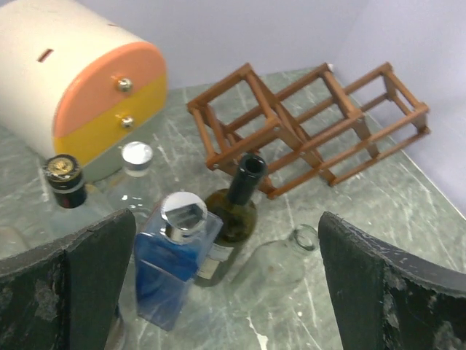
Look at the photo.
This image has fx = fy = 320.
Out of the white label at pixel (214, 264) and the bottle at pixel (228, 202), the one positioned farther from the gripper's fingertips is the white label.
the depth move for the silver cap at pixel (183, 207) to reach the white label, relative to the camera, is farther
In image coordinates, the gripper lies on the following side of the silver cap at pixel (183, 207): right.
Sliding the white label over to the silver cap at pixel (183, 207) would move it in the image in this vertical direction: up.
